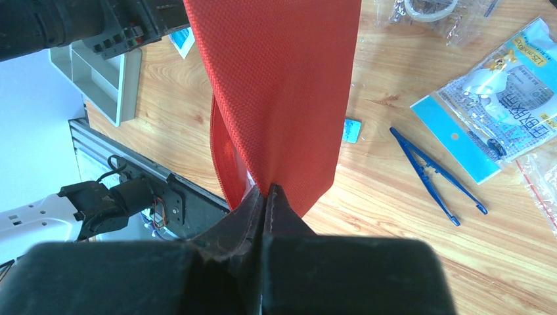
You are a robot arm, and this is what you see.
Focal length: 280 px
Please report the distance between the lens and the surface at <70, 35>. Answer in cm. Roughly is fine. Around 24 cm.
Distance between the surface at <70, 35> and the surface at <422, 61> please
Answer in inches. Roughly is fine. Around 12 in.
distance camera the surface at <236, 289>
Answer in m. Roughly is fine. Around 0.06 m.
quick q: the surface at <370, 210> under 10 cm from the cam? Nope.
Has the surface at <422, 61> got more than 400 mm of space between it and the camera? Nope.
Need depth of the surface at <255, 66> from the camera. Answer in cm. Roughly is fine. Around 11 cm.
